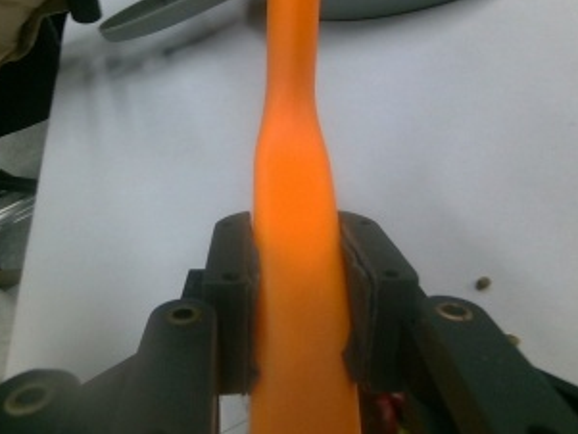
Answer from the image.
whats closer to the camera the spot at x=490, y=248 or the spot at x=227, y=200 spot at x=490, y=248
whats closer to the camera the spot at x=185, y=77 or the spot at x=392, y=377 spot at x=392, y=377
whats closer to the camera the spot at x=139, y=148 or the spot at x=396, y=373 spot at x=396, y=373
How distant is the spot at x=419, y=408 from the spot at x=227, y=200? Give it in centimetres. 15.3
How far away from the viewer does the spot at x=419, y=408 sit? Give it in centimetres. 6.7
